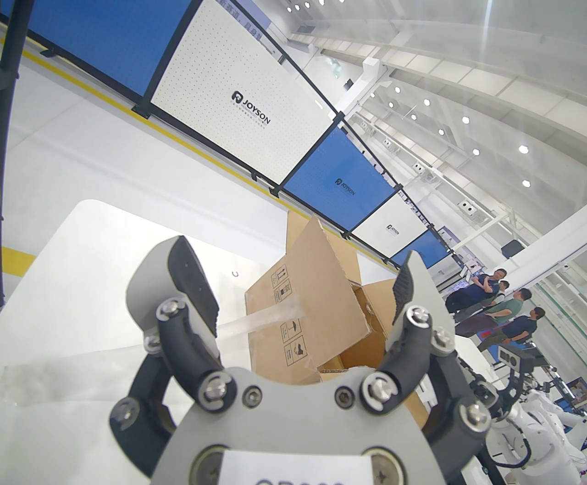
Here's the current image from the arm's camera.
what is distance of the spot at pixel (211, 43) to the camera
Roughly is fine. Don't use digits.
One hundred fifty-eight centimetres
what is distance of the box at pixel (301, 321) to the camera
Roughly is fine. Don't use digits.
Thirty-six centimetres
what is distance of the spot at pixel (183, 108) to the camera
Roughly is fine. Don't use digits.
One hundred eighty-four centimetres
what is distance of the spot at pixel (251, 176) to the camera
Roughly is fine. Don't use digits.
Two hundred forty-nine centimetres
what is distance of the spot at pixel (261, 252) to the camera
Roughly is fine. Don't use digits.
One hundred seventy-six centimetres
